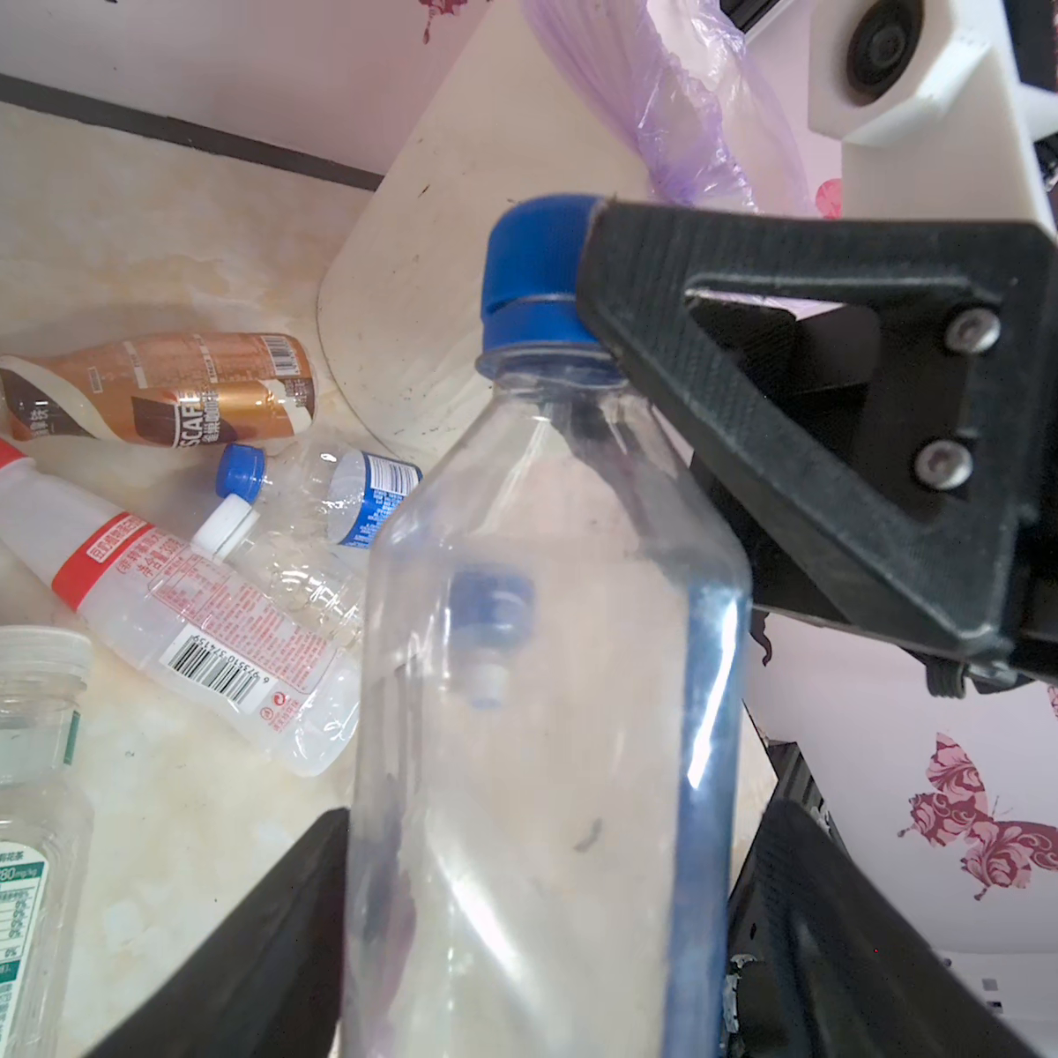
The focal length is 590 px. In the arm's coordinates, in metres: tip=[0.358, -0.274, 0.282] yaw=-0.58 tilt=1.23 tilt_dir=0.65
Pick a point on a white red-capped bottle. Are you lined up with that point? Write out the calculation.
White red-capped bottle: pixel (192, 626)
Going straight down, the gripper lands at: (112, 924)
Error right in the image ≈ -0.021 m (measured in the arm's xy plane; from this camera angle, the point appears right of the landing spot)
Error up in the image ≈ 0.101 m
Image right, in the arm's axes = (cos(yaw), sin(yaw)) = (cos(-0.58), sin(-0.58)) = (0.836, -0.548)
Image up, in the arm's axes = (-sin(yaw), cos(yaw)) = (0.548, 0.836)
Move = error right × image right + error up × image up = -0.021 × (0.836, -0.548) + 0.101 × (0.548, 0.836) = (0.038, 0.096) m
New position = tip + move = (0.358, -0.274) + (0.038, 0.096) = (0.396, -0.178) m
Length of the move = √(0.038² + 0.096²) = 0.103 m
Lined up (within 0.02 m)? 0.103 ≥ 0.02, so no
